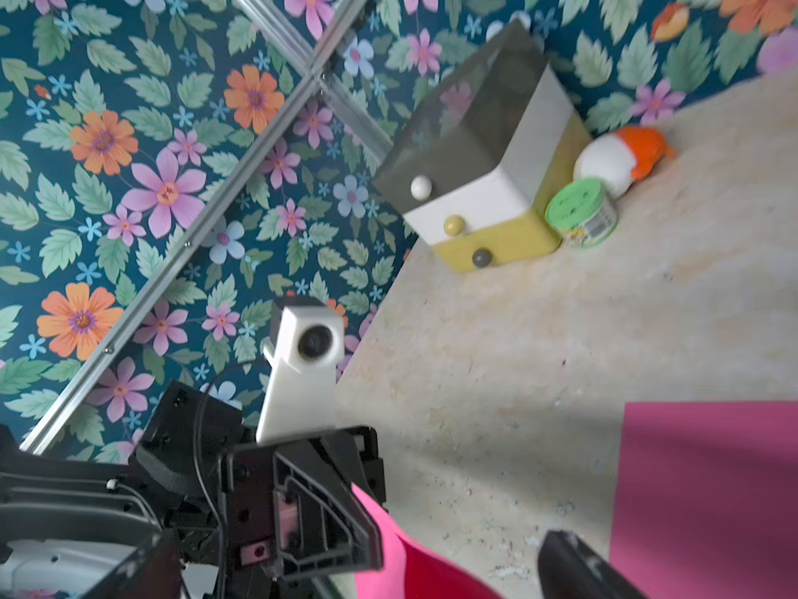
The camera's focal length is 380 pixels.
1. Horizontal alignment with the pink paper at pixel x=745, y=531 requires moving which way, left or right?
right
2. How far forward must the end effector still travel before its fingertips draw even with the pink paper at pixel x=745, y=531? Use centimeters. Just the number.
10.7
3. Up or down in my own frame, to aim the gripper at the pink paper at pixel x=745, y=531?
down
